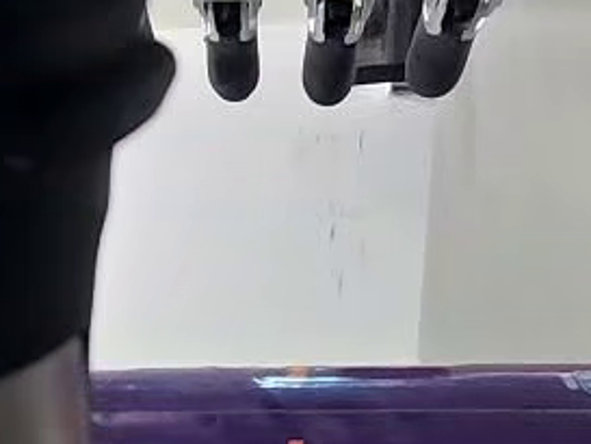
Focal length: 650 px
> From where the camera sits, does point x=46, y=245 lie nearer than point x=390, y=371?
yes
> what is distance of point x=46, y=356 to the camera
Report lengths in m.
0.063
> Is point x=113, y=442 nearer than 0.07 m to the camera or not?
no
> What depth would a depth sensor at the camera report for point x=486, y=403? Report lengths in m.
0.137
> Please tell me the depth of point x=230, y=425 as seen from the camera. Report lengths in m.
0.131
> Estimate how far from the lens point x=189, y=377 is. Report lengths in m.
0.142
